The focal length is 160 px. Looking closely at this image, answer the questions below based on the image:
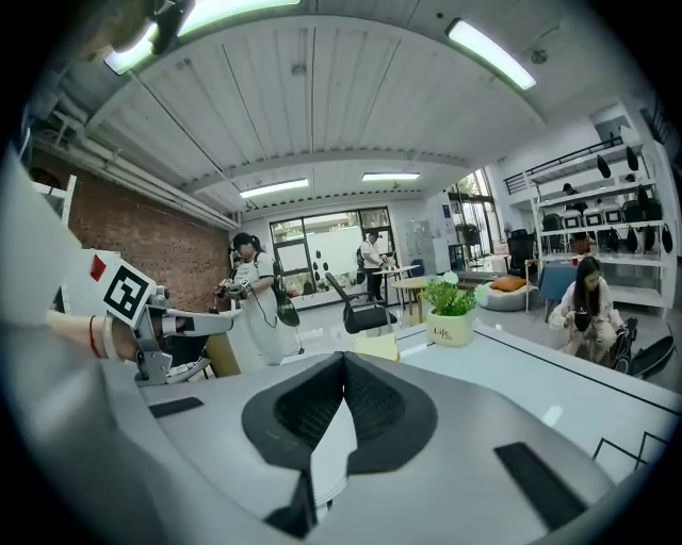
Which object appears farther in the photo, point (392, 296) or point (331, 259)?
point (331, 259)

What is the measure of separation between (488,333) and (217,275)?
13.675 feet

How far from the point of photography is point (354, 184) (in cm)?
359.4

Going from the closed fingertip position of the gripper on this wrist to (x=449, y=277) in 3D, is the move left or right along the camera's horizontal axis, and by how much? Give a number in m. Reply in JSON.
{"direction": "right", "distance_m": 0.265}

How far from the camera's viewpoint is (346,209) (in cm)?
426.6

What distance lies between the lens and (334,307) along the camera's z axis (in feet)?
13.661

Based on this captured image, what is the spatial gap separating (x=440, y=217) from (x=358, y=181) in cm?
290.1

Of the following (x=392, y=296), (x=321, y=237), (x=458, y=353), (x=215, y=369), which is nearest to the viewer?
(x=458, y=353)

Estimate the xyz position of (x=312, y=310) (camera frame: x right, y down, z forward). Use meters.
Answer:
(-0.830, 0.947, 4.211)

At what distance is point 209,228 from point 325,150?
9.662 ft

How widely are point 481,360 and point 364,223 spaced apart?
14.717 ft

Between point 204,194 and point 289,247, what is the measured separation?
2376mm

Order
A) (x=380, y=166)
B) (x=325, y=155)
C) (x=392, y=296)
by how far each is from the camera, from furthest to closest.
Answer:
(x=392, y=296) > (x=380, y=166) > (x=325, y=155)

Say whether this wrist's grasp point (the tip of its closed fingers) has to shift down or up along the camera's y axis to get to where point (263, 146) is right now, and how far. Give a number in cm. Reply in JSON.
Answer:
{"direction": "up", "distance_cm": 188.4}

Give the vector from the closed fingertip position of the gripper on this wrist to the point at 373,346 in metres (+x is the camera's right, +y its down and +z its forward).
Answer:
(0.081, 0.124, 0.268)

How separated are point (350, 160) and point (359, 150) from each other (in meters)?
0.275

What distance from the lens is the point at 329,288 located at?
14.490 feet

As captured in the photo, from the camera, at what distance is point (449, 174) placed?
3.167 metres

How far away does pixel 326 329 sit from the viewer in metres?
2.802

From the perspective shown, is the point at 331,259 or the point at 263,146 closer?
the point at 263,146

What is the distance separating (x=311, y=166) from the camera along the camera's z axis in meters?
2.579

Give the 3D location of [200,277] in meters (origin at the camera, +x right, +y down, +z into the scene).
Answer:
(-2.717, 0.040, 2.462)

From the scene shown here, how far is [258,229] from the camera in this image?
3944mm

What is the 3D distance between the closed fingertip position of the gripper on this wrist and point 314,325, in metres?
3.226

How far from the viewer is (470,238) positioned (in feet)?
14.167

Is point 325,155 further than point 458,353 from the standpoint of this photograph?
Yes

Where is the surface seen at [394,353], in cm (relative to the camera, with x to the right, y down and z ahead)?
(11.2, 17.3, 32.3)
